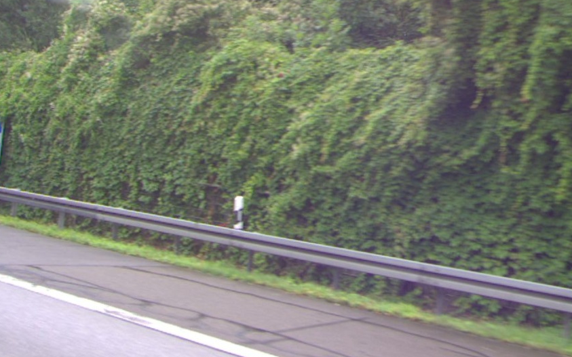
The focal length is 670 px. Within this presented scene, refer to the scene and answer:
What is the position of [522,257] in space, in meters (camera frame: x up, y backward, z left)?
(-1.27, -10.66, -3.92)

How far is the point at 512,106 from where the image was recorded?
33.7 ft

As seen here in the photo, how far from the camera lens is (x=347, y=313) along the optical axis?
9214 mm

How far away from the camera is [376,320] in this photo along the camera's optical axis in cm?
888

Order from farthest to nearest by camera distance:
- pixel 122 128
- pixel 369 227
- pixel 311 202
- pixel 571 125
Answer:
pixel 122 128
pixel 311 202
pixel 369 227
pixel 571 125

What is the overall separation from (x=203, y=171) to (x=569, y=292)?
959 cm

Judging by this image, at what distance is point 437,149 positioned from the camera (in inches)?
452

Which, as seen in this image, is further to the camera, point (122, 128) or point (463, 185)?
point (122, 128)

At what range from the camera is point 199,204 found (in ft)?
53.3

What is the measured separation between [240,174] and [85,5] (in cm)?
776

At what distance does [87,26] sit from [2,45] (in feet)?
15.0

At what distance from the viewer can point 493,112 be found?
35.5 ft

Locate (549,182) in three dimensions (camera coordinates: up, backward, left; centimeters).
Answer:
(-5, -1011, -416)

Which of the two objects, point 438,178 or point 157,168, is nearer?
point 438,178

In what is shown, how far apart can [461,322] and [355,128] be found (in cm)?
473

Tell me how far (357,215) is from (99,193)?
8.18m

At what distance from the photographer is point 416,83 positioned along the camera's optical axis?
12.0 meters

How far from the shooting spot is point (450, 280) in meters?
9.57

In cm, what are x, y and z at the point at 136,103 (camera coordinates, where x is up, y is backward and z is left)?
(174, -1738, 359)

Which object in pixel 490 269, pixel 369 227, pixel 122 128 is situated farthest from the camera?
pixel 122 128

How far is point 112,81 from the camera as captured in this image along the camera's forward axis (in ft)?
59.7

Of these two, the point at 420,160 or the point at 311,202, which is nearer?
the point at 420,160

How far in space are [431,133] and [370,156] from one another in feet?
4.76
